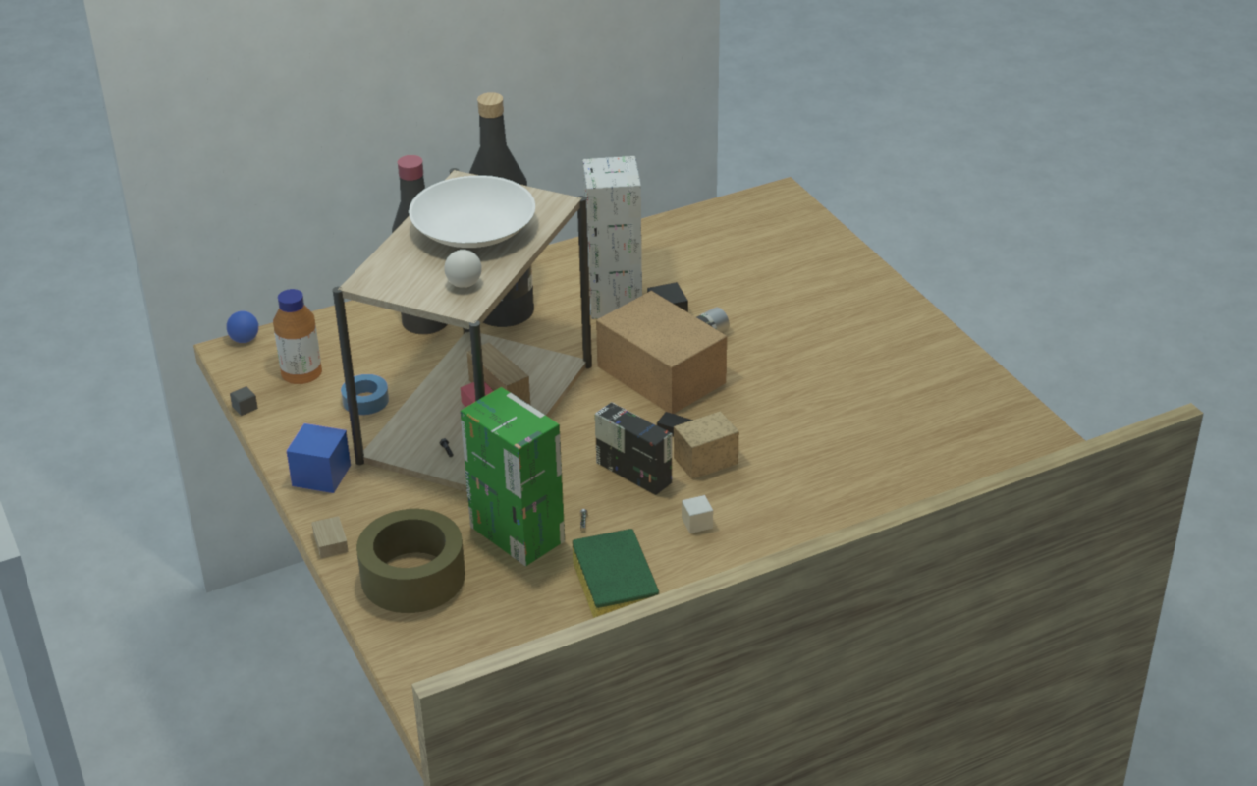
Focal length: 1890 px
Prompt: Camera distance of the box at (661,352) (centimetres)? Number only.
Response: 220

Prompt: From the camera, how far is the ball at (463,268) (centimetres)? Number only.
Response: 199

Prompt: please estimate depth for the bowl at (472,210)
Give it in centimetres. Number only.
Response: 213

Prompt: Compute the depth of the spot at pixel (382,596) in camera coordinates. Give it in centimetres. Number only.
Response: 196

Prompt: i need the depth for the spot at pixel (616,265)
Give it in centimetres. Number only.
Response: 233

